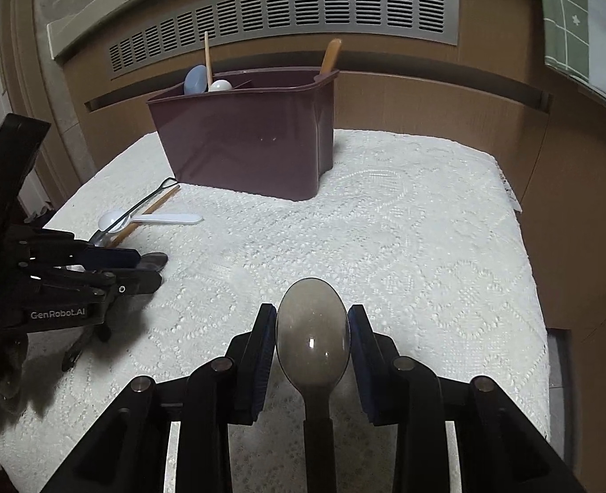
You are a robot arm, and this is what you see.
- depth offset the surface at column 190, row 75 relative to the surface at column 312, row 240: 43 mm.
- sensor-to-surface at column 533, row 331 distance: 130 mm.
- the surface at column 88, row 315/the surface at column 321, row 14 farther from lens: The surface at column 321, row 14.
